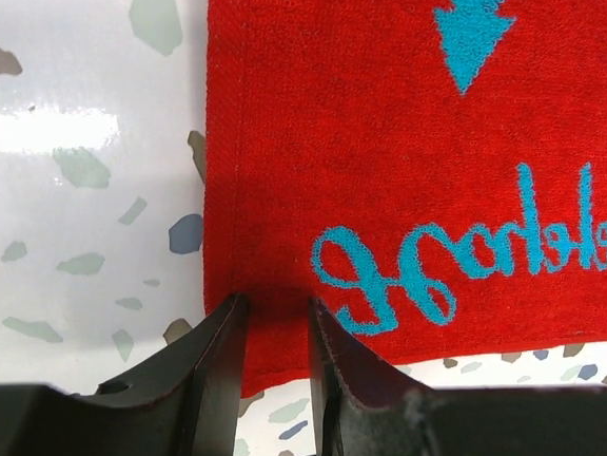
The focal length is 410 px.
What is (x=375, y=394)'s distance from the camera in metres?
0.067

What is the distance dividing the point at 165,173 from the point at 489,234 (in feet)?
0.392

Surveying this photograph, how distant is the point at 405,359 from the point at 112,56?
15.6cm

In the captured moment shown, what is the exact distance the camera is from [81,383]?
15.2 centimetres

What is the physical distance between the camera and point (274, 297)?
14.8 cm

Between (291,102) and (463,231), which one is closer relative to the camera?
(291,102)

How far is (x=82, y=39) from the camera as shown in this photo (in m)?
0.102

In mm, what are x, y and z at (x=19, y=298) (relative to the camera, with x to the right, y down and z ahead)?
(-92, 23, 129)

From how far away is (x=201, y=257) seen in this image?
0.456ft

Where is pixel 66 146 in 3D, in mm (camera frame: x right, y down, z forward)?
(-66, -23, 112)

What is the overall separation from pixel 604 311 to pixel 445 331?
0.274 feet

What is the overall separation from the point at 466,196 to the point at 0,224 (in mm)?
150

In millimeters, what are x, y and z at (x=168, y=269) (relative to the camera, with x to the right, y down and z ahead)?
(-46, 14, 138)

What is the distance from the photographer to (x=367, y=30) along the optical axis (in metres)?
0.115

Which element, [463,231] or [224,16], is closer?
[224,16]

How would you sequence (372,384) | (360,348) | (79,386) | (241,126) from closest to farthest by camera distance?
(372,384) → (360,348) → (241,126) → (79,386)

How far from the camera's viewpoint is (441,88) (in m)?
0.127

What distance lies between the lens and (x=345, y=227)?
0.142 m

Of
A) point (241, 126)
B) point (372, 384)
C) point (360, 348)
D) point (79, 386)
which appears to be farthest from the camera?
point (79, 386)

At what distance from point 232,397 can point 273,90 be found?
0.087 metres

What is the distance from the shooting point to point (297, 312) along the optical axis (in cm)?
15.3

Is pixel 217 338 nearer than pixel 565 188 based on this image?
Yes
